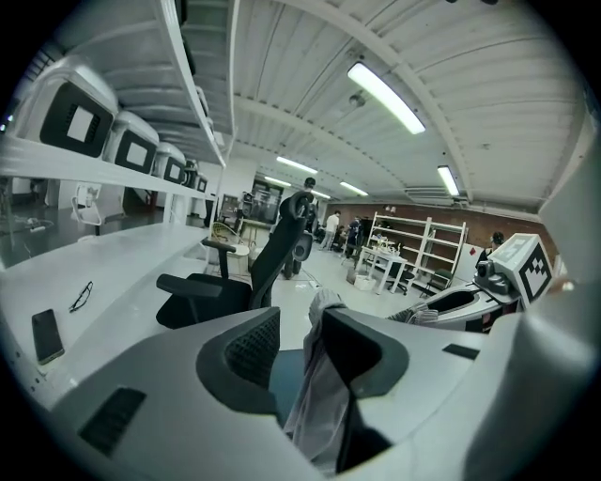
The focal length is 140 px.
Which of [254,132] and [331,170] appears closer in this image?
[254,132]

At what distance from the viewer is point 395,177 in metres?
3.37

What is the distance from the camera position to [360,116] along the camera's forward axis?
5.862 feet

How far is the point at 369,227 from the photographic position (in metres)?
4.81

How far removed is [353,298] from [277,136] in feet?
12.71

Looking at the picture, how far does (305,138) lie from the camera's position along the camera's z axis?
285.5 cm

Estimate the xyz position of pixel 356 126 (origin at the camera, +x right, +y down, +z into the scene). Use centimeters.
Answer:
(96.2, -200.6, 204.9)

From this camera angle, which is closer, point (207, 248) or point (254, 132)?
point (207, 248)

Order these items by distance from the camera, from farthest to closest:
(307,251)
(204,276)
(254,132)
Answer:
(254,132) → (307,251) → (204,276)

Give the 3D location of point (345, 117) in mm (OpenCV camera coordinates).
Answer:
(728, -2061, 1930)

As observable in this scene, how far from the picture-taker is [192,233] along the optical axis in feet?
4.11

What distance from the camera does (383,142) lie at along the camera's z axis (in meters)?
2.21

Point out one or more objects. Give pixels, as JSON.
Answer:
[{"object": "cloth", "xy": [324, 395]}]

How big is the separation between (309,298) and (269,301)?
1244 millimetres

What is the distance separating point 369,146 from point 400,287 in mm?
3264

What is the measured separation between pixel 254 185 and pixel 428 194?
5.53 meters

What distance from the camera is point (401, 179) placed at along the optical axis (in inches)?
133.04

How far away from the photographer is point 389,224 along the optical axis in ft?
14.48
